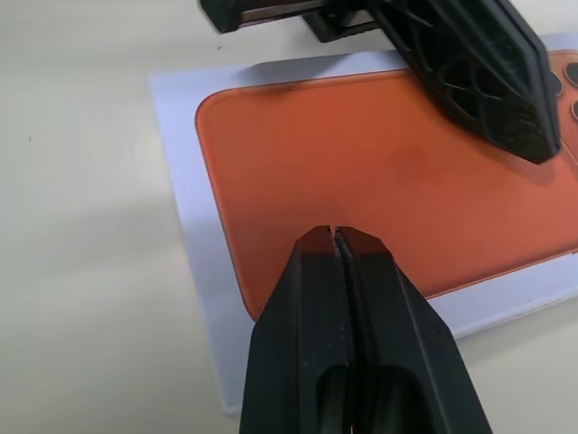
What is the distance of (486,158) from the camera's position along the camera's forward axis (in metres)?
0.131

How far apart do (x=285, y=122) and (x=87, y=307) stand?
2.90 inches

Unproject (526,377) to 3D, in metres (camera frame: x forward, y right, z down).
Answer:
(0.111, 0.065, 0.044)

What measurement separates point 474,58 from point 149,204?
0.101 meters

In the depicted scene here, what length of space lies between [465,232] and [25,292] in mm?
119

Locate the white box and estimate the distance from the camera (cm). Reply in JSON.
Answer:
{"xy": [192, 234], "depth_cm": 10.8}

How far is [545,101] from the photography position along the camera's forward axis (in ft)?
0.393

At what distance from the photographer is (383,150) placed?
0.408 feet

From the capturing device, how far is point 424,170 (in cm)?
12.3

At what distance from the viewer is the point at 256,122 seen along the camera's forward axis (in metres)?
0.120

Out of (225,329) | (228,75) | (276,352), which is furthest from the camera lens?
(228,75)

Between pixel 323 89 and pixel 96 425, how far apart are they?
0.364ft

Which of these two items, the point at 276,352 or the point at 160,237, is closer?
the point at 276,352

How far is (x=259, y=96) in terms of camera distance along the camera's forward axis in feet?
0.412

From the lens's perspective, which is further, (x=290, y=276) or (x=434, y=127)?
(x=434, y=127)

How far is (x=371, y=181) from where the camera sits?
11.8cm

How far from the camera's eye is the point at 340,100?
130 mm

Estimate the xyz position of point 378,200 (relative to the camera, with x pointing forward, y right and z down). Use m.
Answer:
(0.115, 0.025, -0.005)
